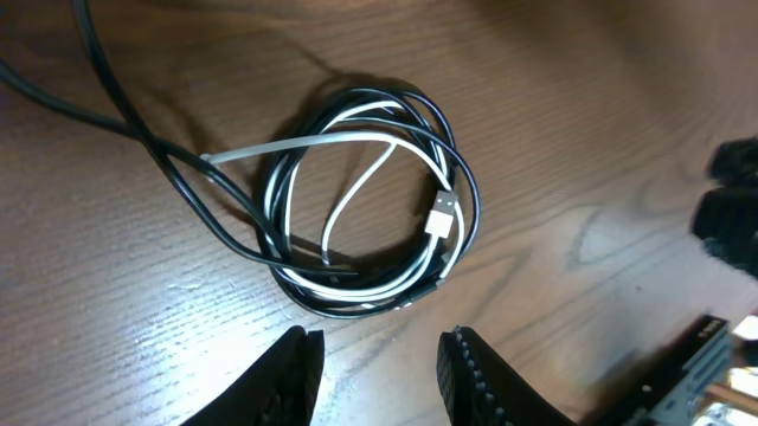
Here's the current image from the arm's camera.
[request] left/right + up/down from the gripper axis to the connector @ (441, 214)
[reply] right: 35 mm, down: 26 mm
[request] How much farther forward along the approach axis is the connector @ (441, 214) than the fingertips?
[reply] 129 mm
